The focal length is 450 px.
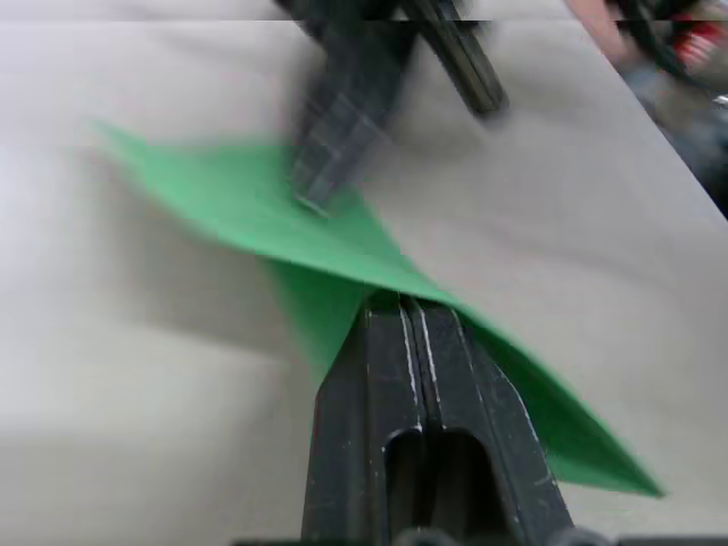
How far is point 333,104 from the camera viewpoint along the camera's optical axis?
4.72 inches

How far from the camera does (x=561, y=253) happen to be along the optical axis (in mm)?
161

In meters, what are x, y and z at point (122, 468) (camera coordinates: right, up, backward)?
(-0.049, -0.040, -0.091)

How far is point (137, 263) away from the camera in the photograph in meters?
0.118

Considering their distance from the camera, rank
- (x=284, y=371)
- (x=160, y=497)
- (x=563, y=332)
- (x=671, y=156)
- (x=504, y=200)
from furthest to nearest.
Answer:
(x=671, y=156) > (x=504, y=200) > (x=563, y=332) > (x=284, y=371) > (x=160, y=497)

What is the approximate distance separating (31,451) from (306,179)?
87 mm

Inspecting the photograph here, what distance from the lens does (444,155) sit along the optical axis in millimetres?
179

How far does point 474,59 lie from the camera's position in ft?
0.507

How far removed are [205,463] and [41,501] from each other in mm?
30

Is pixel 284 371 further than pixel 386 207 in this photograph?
No

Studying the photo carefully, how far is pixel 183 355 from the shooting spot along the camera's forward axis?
0.107 m

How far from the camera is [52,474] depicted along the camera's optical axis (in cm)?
8.7

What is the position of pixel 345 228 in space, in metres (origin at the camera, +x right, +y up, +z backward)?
(-0.005, 0.013, -0.134)

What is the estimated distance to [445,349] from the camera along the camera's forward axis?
0.067m

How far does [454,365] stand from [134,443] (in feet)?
0.234

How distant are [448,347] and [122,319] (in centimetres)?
8.2

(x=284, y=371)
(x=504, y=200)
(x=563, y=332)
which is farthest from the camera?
(x=504, y=200)

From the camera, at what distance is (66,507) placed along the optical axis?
0.278ft

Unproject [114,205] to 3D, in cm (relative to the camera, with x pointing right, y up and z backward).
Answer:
(-7.1, 1.9, -12.7)

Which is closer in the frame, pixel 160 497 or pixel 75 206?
pixel 160 497

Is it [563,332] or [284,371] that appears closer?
[284,371]

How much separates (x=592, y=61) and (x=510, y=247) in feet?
0.645

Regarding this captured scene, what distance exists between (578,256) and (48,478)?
0.544ft
